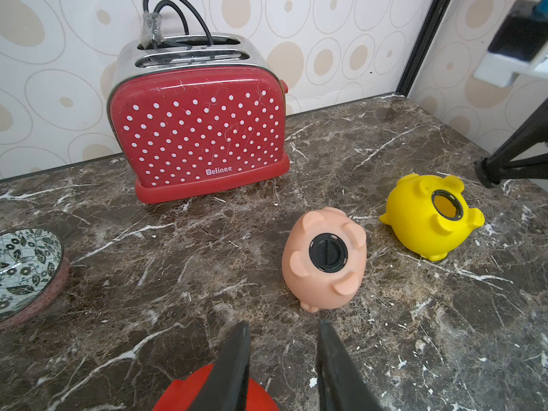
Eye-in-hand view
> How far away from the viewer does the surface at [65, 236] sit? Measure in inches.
Around 14.7 in.
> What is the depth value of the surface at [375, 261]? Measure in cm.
It's about 35.9 cm away.
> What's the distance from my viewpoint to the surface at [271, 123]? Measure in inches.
The camera is 14.5 in from the surface at [271, 123].
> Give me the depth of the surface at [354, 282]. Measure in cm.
Estimated at 23.8 cm.
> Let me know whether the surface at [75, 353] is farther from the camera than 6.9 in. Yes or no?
yes
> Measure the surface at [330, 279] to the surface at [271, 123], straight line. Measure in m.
I'd say 0.243 m.
